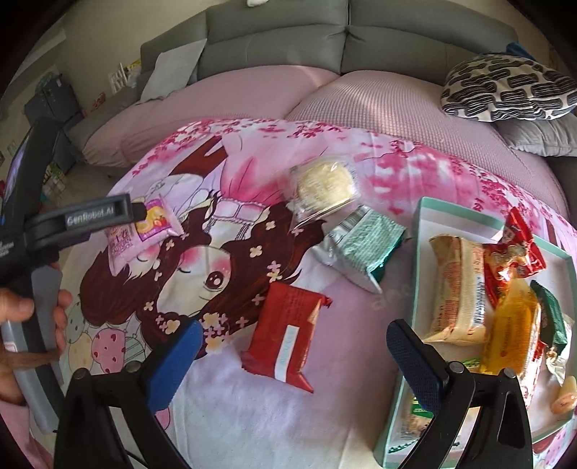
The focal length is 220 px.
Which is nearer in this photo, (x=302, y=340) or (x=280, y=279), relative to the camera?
(x=302, y=340)

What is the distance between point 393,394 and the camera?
13.3 centimetres

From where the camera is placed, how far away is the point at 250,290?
0.195 meters

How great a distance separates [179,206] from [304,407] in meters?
0.261

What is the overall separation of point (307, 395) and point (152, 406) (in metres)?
0.123

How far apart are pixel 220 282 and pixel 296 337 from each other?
0.096m

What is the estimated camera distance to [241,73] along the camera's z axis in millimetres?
662

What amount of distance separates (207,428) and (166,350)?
121mm

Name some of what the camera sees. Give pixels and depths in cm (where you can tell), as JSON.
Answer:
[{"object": "pink-covered sofa", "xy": [361, 104], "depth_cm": 36.2}, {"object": "red packet", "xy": [282, 334], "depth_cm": 14.9}, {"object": "green-and-silver packet", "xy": [355, 242], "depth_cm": 17.7}, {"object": "clear-wrapped pale cake", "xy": [322, 185]}, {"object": "patterned cushion", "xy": [505, 87]}, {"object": "pale green tray", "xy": [420, 253]}]

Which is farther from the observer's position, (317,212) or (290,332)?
(317,212)

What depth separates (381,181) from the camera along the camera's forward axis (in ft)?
0.799

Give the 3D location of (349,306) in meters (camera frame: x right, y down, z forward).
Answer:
(0.047, 0.043, 0.176)

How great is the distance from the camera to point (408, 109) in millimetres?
338

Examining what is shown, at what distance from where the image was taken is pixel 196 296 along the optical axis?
198mm

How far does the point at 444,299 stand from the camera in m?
0.133

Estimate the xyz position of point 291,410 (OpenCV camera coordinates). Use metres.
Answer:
(-0.001, 0.118, 0.139)

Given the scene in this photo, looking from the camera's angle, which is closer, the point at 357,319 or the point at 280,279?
the point at 357,319

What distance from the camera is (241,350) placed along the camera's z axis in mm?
168
